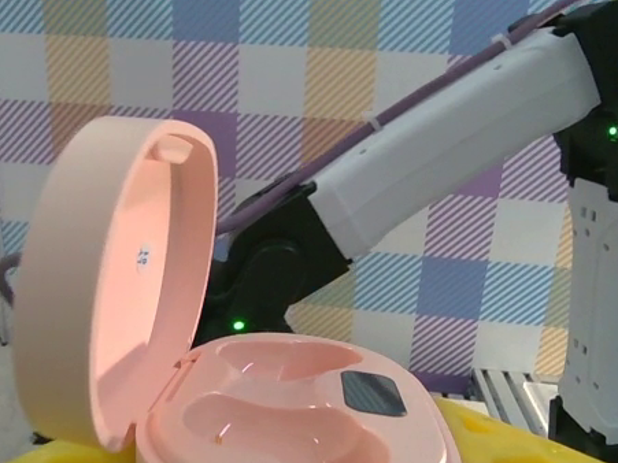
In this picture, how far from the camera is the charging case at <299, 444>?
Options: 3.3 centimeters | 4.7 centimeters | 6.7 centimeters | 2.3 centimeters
6.7 centimeters
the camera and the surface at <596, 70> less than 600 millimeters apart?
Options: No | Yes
Yes
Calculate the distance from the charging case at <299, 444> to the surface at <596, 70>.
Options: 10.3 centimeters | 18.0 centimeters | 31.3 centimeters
31.3 centimeters
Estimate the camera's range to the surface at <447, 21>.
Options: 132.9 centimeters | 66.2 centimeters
66.2 centimeters
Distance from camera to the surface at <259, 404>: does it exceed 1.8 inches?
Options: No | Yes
Yes
